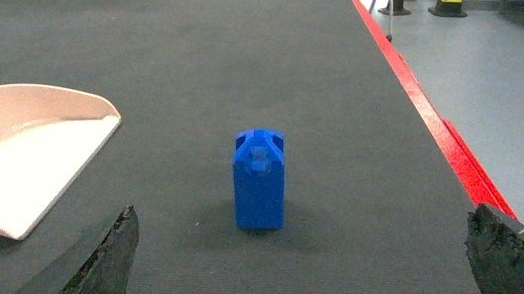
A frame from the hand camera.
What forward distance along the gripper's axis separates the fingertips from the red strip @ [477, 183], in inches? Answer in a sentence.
The remaining forward travel before the fingers are even with the red strip @ [477, 183] is 10.5 in.
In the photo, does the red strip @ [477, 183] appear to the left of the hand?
no
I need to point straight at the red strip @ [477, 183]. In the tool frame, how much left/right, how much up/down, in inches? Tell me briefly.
The gripper should go 8.9 in right and 8.3 in down.
